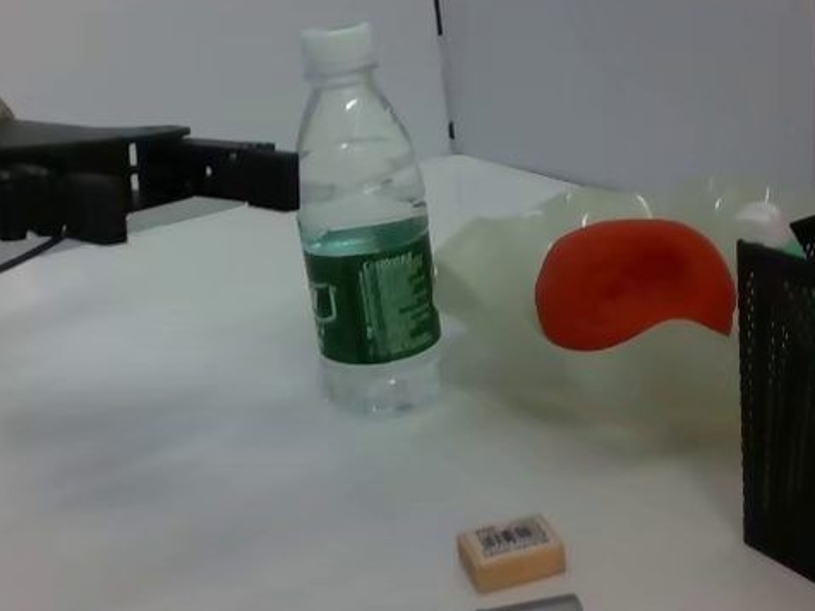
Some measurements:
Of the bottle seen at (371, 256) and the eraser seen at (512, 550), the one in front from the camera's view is the eraser.
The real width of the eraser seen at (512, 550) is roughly 22 mm.
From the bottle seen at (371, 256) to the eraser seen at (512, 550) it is 151 mm.
